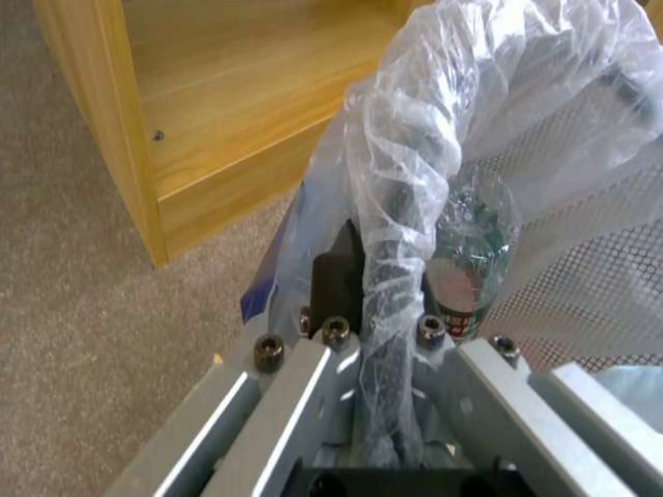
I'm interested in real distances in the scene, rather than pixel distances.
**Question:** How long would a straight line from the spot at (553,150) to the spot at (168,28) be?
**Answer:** ~51.5 cm

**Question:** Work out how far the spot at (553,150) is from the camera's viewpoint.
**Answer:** ~16.5 cm

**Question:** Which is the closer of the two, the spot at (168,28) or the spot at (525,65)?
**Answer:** the spot at (525,65)

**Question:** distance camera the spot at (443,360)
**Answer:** ~9.6 cm

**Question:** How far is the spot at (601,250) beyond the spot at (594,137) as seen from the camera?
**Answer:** ~3.1 cm

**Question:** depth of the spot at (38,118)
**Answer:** ~48.1 cm

